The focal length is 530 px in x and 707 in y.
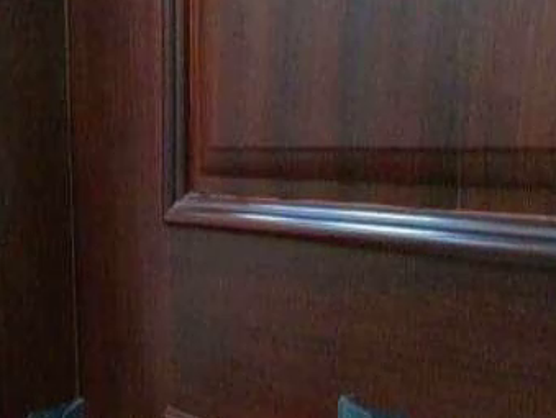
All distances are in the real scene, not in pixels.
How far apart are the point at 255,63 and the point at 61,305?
0.831ft

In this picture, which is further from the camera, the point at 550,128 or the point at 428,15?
the point at 428,15

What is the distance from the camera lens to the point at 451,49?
0.334m

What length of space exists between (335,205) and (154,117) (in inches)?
6.42

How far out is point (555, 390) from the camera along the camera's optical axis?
318mm

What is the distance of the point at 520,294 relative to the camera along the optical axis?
32.4 centimetres

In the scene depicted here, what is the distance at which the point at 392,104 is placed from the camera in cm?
35.1

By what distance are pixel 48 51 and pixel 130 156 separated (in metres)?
0.106

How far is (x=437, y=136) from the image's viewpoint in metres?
0.339

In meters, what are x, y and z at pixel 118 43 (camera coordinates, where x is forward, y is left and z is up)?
(0.450, 0.137, 0.107)

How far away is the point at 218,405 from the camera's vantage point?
42.3cm

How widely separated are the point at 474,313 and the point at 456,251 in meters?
0.029

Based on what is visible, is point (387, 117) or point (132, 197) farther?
point (132, 197)

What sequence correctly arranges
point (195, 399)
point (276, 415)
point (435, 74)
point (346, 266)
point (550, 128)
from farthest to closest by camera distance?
point (195, 399) → point (276, 415) → point (346, 266) → point (435, 74) → point (550, 128)

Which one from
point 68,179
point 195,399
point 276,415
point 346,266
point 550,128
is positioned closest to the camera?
point 550,128

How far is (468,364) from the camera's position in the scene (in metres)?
0.338

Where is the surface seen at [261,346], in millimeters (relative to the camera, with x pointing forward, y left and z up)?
(403, 14, -78)

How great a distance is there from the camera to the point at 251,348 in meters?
0.407

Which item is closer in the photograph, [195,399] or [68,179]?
[195,399]

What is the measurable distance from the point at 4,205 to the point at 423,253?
1.085 ft

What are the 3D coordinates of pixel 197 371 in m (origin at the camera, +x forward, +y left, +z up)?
(0.432, 0.067, -0.100)

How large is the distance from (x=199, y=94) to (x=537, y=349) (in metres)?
0.259

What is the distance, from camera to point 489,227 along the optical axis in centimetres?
33.1
